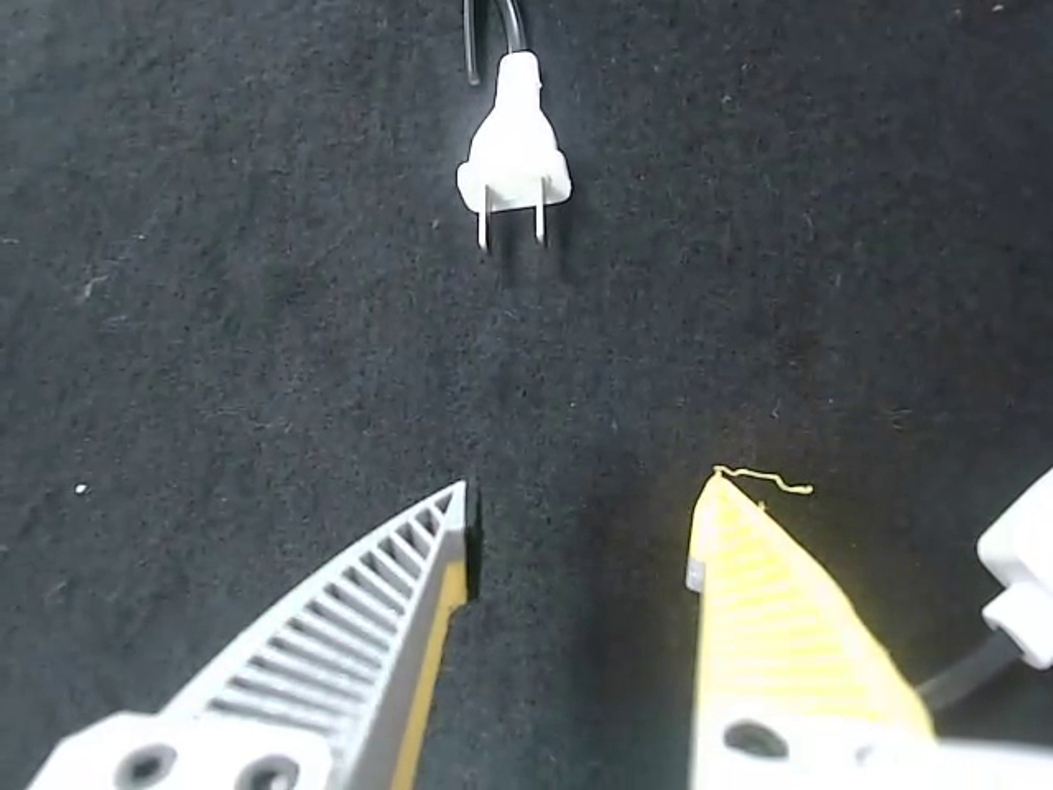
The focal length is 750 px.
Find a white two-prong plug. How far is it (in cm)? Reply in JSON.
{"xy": [514, 162], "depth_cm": 16.3}
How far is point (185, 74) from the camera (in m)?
0.199
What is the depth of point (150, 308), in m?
0.182
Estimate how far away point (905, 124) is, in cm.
16.0
